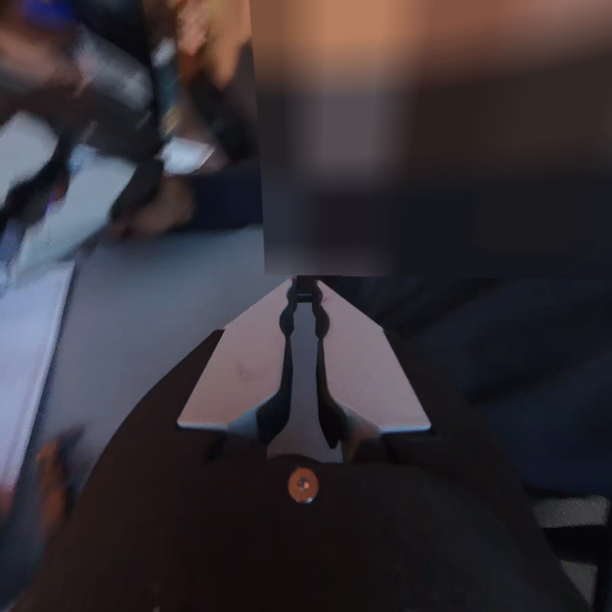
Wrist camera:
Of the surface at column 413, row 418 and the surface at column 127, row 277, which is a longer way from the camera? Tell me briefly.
I'd go with the surface at column 127, row 277.
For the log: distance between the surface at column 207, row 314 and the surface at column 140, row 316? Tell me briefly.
About 5.6 cm, straight-line.
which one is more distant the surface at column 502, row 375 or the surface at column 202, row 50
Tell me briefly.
It would be the surface at column 202, row 50.
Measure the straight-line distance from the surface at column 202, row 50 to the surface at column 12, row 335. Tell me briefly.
It's about 87.3 cm.
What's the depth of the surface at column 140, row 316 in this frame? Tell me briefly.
It's 22.5 cm away.
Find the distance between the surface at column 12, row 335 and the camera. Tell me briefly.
18.2 cm from the camera.
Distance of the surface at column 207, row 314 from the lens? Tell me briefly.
About 25.0 cm from the camera.
